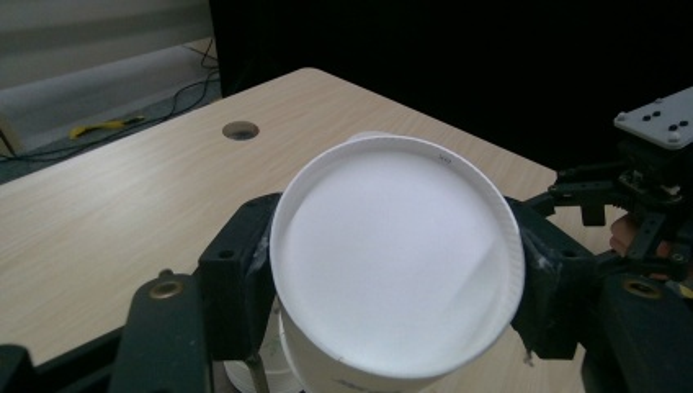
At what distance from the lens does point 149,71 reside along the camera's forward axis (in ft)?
6.31

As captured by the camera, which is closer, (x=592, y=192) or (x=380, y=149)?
(x=380, y=149)

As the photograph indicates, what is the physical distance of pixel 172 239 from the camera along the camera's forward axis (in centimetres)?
33.9

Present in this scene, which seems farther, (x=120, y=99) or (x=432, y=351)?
(x=120, y=99)

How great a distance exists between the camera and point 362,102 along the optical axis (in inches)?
23.59

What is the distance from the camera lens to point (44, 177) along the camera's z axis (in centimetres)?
37.7

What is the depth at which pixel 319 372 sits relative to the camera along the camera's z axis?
0.262 feet

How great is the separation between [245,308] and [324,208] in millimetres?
28

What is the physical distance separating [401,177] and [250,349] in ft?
0.17

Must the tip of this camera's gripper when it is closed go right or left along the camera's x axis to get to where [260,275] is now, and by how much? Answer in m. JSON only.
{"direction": "left", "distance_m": 0.028}

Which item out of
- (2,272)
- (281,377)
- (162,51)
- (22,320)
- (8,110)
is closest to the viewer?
(281,377)

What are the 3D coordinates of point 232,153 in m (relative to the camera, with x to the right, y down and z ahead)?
(-0.145, -0.055, 0.451)

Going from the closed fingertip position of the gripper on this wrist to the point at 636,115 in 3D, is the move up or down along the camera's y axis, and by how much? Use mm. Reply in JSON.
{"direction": "up", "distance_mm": 70}

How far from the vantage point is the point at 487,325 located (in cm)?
7.4

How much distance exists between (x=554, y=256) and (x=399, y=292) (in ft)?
0.11

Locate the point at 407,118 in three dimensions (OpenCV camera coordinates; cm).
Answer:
(9.9, -12.7, 57.8)

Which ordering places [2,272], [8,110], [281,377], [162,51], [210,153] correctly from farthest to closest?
[162,51], [8,110], [210,153], [2,272], [281,377]

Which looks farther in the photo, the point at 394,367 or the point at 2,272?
the point at 2,272

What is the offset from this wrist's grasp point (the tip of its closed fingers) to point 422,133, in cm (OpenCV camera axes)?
(10.7, -10.5, 43.4)

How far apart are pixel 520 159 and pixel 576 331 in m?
0.51

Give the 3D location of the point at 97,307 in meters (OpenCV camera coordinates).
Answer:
(-0.199, 0.088, 0.280)

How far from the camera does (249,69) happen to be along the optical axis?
1.46 metres

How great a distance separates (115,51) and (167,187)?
1477mm

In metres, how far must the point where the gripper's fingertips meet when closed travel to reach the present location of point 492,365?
0.24

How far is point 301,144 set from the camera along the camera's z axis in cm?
48.3

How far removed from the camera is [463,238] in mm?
84
